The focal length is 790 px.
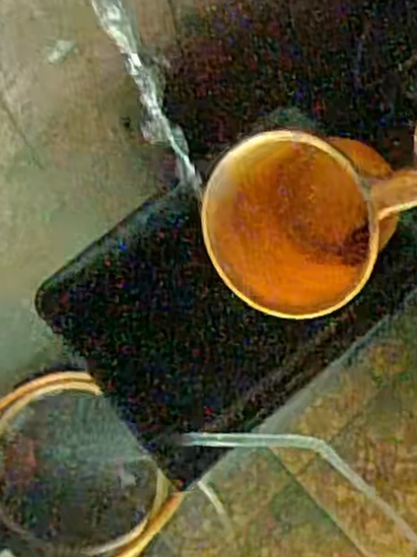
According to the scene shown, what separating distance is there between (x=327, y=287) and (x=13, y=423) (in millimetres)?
674

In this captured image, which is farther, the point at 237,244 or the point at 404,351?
the point at 404,351

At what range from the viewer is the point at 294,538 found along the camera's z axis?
112.0 centimetres

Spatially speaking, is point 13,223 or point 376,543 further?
point 376,543

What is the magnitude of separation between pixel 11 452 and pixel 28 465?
31mm

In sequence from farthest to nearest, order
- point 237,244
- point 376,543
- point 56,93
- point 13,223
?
1. point 376,543
2. point 13,223
3. point 56,93
4. point 237,244

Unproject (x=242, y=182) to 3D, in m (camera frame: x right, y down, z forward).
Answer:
(0.028, -0.079, 0.647)

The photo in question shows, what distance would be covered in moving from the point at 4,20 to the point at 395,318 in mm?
733

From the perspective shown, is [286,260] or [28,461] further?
[28,461]

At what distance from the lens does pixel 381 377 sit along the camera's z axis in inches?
46.34

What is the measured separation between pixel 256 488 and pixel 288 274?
2.019 ft

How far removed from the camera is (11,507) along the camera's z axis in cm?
115.6

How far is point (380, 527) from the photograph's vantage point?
112.7 centimetres

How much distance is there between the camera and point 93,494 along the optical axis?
1.200m

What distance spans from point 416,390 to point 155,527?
1.388 ft

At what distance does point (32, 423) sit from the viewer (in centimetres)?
119.7

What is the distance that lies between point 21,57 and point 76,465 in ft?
2.254

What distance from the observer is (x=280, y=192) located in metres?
0.668

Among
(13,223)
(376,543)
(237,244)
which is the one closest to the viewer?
(237,244)

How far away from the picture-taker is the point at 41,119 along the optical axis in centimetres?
78.8

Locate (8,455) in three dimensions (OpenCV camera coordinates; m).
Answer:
(-0.279, 0.248, 1.175)

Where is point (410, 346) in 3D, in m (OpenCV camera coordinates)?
(0.303, 0.102, 1.171)

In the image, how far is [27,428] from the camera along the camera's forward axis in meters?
1.193
